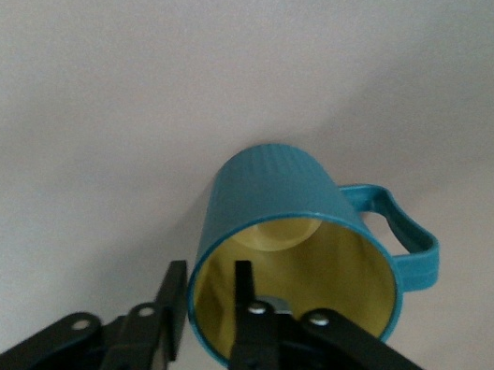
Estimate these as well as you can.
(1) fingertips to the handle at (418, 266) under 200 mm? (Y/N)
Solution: Y
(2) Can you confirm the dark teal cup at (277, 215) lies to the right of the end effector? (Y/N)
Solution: Y
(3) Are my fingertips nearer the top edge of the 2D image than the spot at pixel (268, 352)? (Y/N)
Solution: Y
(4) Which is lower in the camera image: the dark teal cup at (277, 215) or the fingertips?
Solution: the fingertips
